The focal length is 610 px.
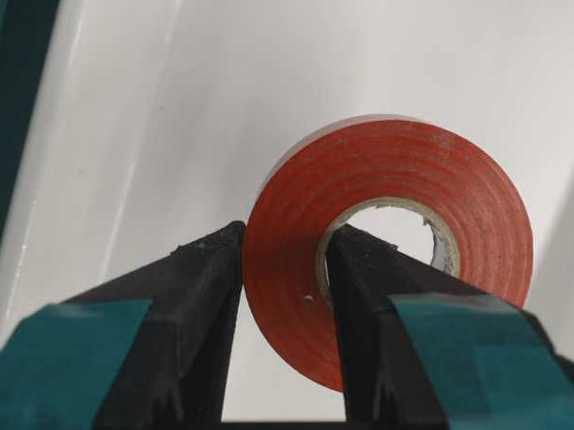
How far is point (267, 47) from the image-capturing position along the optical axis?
0.225 m

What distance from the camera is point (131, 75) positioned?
0.220m

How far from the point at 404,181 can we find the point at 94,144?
128mm

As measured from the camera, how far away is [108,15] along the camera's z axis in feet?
0.661

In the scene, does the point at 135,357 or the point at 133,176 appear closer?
the point at 135,357

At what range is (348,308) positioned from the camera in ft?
0.377

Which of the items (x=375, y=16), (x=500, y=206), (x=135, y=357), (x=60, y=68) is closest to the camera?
(x=135, y=357)

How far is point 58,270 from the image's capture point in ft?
0.747

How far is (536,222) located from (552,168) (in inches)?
0.83

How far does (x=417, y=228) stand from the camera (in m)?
0.223

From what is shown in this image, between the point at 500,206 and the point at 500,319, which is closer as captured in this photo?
the point at 500,319

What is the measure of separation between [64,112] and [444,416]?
17.3 centimetres

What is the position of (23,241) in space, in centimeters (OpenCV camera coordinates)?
(-9.4, 0.9, 21.5)

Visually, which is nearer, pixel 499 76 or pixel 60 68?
pixel 60 68

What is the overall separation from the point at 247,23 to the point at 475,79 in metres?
0.087

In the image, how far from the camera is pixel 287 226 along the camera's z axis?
0.139 metres

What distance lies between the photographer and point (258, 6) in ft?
0.730

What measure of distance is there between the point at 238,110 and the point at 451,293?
0.143 m

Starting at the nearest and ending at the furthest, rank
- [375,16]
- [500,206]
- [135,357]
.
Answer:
[135,357]
[500,206]
[375,16]

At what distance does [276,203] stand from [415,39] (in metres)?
0.116

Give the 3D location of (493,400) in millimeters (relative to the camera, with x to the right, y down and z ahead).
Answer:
(23, 21, 68)

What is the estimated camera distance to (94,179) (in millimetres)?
225

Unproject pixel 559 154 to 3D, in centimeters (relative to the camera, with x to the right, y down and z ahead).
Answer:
(10.3, -2.3, 22.9)
